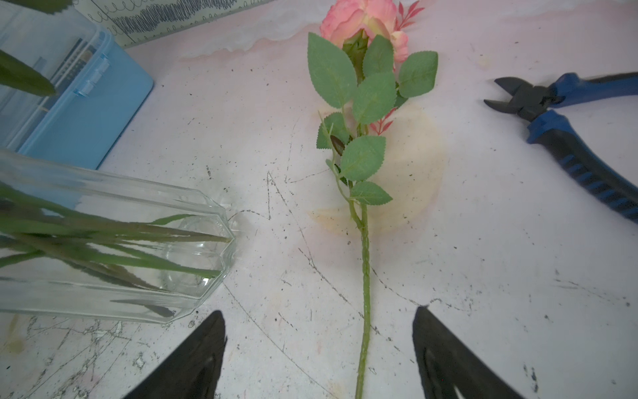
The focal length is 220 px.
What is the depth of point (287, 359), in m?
0.185
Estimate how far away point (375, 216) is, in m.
0.202
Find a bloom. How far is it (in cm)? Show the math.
Position in the image: (353, 15)
Edge pixels: (327, 14), (405, 33)
Apparent span = √((405 - 327)² + (33 - 14)²) = 80 px
Actual span ≈ 6.8 cm
Distance from the camera = focal length × actual span / apparent span = 220 × 6.8 / 80 = 18.7 cm
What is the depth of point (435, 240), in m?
0.184
